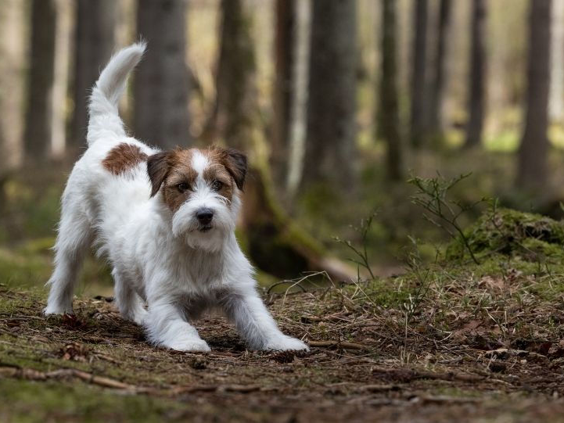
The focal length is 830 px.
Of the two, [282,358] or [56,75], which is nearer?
[282,358]

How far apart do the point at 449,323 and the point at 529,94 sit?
1395 cm

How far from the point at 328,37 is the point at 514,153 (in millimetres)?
12986

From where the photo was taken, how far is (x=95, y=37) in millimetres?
18305

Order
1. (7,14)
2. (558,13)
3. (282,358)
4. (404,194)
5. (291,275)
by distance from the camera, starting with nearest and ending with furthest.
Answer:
(282,358), (291,275), (7,14), (404,194), (558,13)

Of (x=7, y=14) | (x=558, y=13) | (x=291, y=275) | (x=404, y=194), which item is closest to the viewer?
(x=291, y=275)

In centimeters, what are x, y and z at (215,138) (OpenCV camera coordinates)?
(-104, -114, 1299)

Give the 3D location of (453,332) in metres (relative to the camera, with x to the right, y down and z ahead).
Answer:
(1.08, 0.77, 5.24)

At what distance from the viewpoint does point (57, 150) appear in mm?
31978

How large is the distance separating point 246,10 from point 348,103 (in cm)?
283

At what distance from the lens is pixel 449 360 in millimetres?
4623

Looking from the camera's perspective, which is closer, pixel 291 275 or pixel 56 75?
pixel 291 275

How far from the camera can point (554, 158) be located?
23.7m

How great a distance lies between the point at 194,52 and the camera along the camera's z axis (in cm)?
3020

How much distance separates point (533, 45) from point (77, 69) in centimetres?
1137

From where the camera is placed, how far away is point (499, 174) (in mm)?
21903

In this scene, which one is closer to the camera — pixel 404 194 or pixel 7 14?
pixel 7 14

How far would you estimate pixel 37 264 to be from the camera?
11.0 meters

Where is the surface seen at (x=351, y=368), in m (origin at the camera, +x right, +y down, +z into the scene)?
(0.37, 0.82, 4.35)

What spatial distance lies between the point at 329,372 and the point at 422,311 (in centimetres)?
158

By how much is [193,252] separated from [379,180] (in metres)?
15.4

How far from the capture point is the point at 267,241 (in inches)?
404

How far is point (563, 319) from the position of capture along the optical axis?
210 inches
